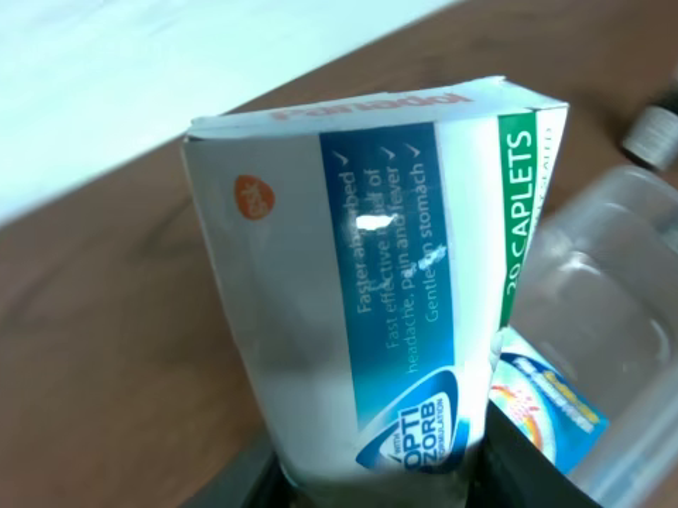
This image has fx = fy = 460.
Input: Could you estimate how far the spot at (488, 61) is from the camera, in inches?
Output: 19.7 in.
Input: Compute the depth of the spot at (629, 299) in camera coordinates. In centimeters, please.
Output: 35.5 cm.
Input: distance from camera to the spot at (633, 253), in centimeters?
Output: 33.1 cm.
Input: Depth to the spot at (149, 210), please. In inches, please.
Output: 16.4 in.
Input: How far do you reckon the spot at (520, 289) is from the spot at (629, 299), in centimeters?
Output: 9.0 cm.
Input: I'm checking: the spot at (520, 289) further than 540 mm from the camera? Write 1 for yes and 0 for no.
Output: 0
